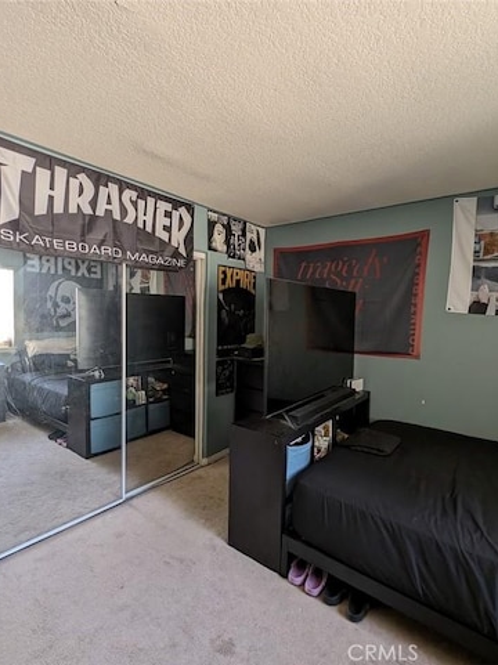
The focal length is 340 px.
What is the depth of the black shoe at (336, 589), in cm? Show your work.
Edges: (340, 580), (330, 606)
Real size parallel to the image plane ≈ 14.6 cm
Size in pixels = √((340 - 330)² + (606 - 580)²) = 28 px
Depth = focal length · real size / size in pixels = 340 · 14.6 / 28 = 177.3 cm
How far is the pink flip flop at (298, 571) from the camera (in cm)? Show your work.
Edges: (302, 559), (293, 585)
Real size parallel to the image plane ≈ 15.8 cm
Size in pixels = √((302 - 293)² + (585 - 559)²) = 28 px
Depth = focal length · real size / size in pixels = 340 · 15.8 / 28 = 191.9 cm
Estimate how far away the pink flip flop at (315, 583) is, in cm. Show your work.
Edges: (320, 569), (309, 596)
Real size parallel to the image plane ≈ 15.8 cm
Size in pixels = √((320 - 309)² + (596 - 569)²) = 29 px
Depth = focal length · real size / size in pixels = 340 · 15.8 / 29 = 185.2 cm
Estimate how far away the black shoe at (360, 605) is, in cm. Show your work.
Edges: (358, 591), (358, 623)
Real size parallel to the image plane ≈ 15.9 cm
Size in pixels = 623 - 591 = 32 px
Depth = focal length · real size / size in pixels = 340 · 15.9 / 32 = 168.9 cm
